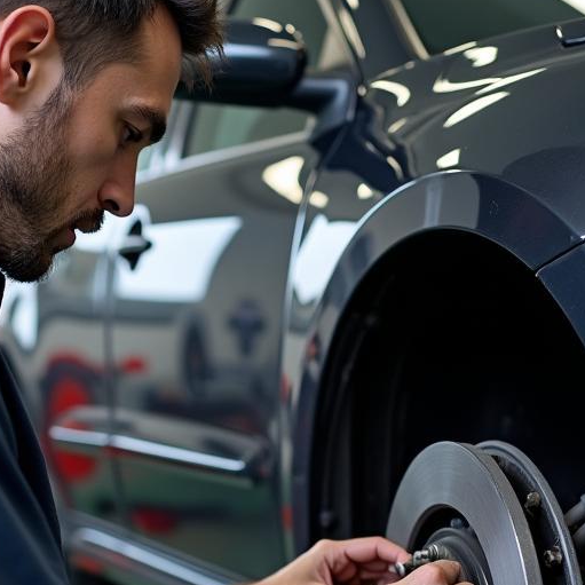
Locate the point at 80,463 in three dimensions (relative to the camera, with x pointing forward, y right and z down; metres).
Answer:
(2.50, -0.39, 0.31)

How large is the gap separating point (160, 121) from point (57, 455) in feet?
5.40

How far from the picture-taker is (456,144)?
48.1 inches

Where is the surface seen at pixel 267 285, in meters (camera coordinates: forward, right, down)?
(1.69, -0.03, -0.01)

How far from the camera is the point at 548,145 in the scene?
1066 millimetres

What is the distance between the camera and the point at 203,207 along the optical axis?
1952mm

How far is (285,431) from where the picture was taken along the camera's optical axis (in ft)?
5.13

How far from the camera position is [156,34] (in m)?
1.04

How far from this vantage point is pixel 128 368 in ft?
7.23

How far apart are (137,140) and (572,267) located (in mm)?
339

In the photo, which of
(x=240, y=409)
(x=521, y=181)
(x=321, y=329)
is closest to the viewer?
(x=521, y=181)

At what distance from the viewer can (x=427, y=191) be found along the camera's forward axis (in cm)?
124

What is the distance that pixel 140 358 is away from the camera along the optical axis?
7.02ft

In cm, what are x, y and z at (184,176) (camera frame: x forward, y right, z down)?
(210, -16, -17)

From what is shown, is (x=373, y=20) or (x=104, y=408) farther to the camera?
(x=104, y=408)

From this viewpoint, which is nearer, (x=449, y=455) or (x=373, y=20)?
(x=449, y=455)

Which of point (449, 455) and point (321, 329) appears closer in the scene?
point (449, 455)

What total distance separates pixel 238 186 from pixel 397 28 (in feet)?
1.06

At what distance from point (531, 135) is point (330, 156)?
1.62 ft

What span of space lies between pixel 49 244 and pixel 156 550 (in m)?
1.23

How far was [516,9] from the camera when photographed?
1.81 m

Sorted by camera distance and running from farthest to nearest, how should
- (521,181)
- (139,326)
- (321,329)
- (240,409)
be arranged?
(139,326) > (240,409) > (321,329) > (521,181)

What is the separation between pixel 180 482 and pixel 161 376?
0.16 metres
